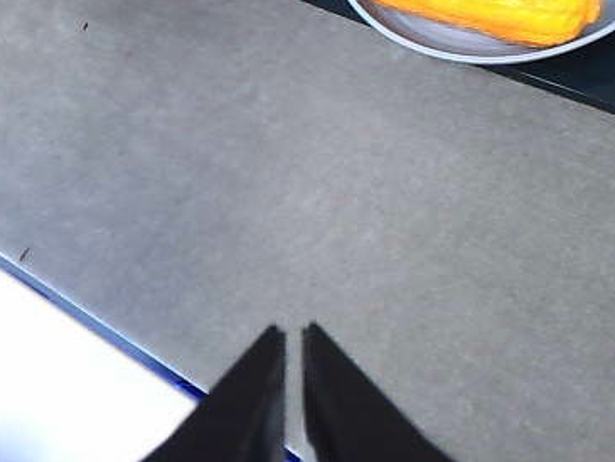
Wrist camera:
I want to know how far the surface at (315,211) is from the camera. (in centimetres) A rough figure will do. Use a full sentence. In this image, the depth of the surface at (315,211) is roughly 42 centimetres.
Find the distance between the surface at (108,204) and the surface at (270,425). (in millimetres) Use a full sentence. The estimated distance from the surface at (270,425) to the surface at (108,204) is 379 millimetres.
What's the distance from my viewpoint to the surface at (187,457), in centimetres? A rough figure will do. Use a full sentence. Measured from the camera, the surface at (187,457) is 8 centimetres away.
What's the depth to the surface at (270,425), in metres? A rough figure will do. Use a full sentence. In this image, the depth of the surface at (270,425) is roughly 0.10 metres.
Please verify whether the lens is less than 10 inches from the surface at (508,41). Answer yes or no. no
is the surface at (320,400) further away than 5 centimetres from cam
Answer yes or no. yes
